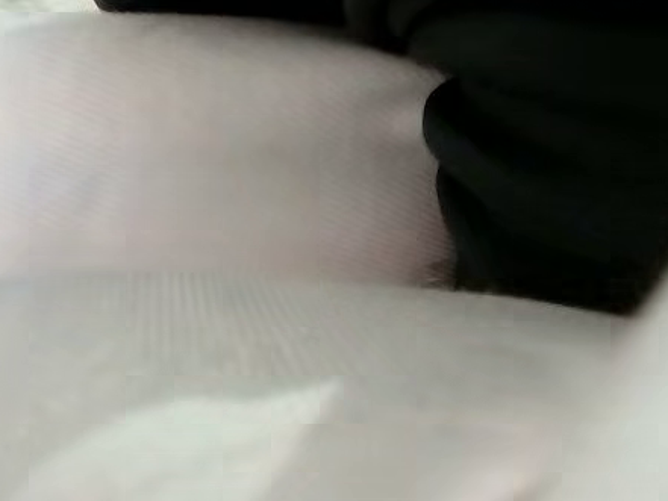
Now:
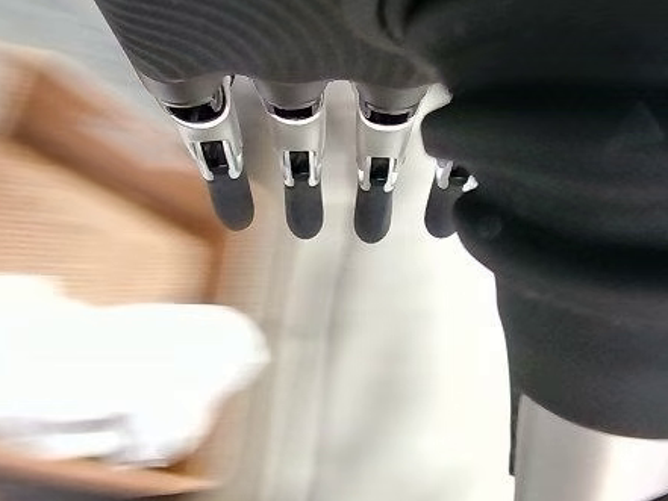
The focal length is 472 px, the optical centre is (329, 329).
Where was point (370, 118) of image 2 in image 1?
moved
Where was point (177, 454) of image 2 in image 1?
out of view
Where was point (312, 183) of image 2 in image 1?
moved
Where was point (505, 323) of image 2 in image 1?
moved
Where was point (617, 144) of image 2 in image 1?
moved
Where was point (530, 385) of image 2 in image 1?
on the gripper
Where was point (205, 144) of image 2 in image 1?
moved
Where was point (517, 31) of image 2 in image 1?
on the gripper
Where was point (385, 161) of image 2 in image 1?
moved
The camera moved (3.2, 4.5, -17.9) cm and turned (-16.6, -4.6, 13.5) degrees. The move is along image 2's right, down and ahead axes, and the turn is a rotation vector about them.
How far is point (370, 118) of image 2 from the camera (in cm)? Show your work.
Same point in image 1: it moved, so can't triangulate
Depth by eye ≈ 13.2 cm
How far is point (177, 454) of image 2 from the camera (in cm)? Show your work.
Same point in image 1: out of view, so can't triangulate
Depth by eye ≈ 48.3 cm
